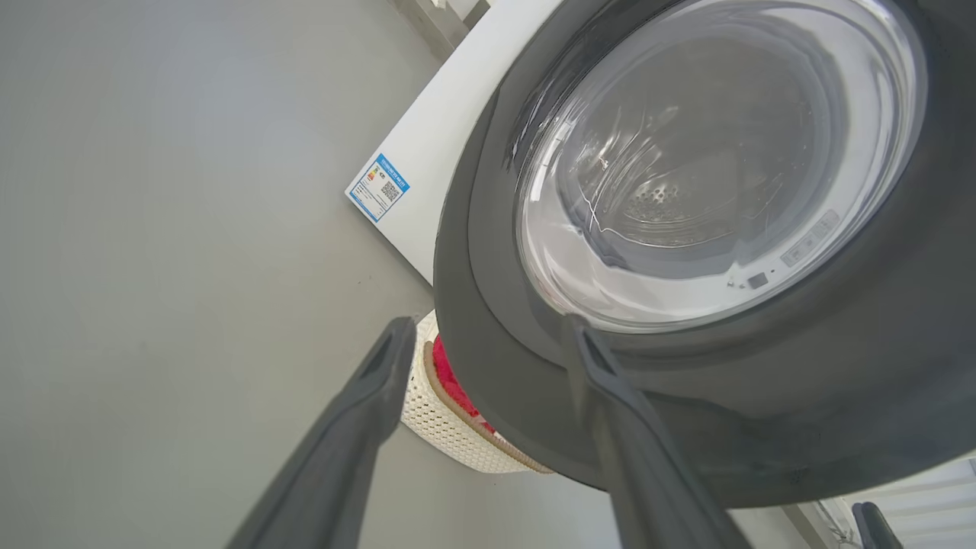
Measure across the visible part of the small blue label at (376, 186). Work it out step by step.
True size ≈ 6.8 cm
Edges: (364, 174), (394, 203)
Size in the image = sqrt((394 - 364)^2 + (203 - 174)^2) = 42 px
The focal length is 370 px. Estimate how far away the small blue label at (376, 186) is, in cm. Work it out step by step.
Depth = focal length * true size / size in the image = 370 * 6.8 / 42 = 59.9 cm
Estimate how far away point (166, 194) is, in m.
0.418
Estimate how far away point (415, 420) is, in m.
0.532
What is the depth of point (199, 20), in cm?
52.8
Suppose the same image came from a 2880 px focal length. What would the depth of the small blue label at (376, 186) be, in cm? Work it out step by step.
Depth = focal length * true size / size in the image = 2880 * 6.8 / 42 = 466.3 cm
